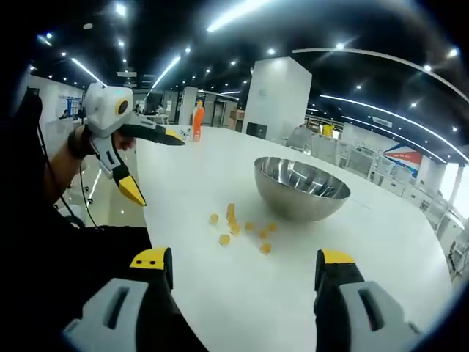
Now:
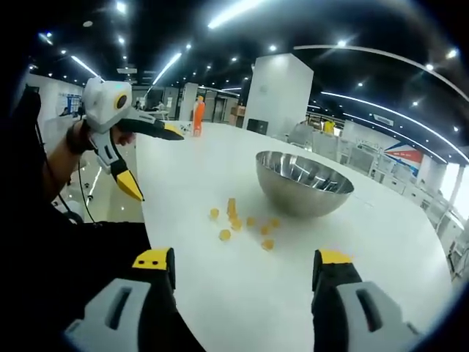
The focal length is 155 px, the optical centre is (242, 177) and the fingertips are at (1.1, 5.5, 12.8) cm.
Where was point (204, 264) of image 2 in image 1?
[203, 267]
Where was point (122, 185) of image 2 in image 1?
[124, 190]
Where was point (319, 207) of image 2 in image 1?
[315, 213]
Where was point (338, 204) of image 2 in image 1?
[335, 209]
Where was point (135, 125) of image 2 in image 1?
[136, 130]
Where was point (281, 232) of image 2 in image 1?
[278, 237]
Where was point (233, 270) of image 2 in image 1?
[232, 273]
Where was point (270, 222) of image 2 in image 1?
[267, 226]
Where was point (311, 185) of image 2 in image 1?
[308, 190]
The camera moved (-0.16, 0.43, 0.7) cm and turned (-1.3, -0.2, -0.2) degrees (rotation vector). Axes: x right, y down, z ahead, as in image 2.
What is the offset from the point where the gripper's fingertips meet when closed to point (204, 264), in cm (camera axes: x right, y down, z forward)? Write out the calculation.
Same point in image 1: (203, 267)
Lens distortion: too large to triangulate
Depth by eye ≈ 15.5 cm
Right of the camera ≈ -4.4 cm
Down from the camera ≈ 10.1 cm
Offset = (right, down, depth) - fingertips = (-4.4, 10.1, 15.5) - (1.1, 5.5, 12.8) = (-5.5, 4.6, 2.7) cm
Is that point where the fingertips would close? no
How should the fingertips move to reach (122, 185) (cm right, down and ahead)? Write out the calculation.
Same point in image 1: (124, 190)
Lens distortion: too large to triangulate
Depth by eye ≈ 15.3 cm
Right of the camera ≈ -15.1 cm
Down from the camera ≈ 1.0 cm
Offset = (right, down, depth) - fingertips = (-15.1, 1.0, 15.3) - (1.1, 5.5, 12.8) = (-16.2, -4.5, 2.5) cm
Is that point where the fingertips would close? no
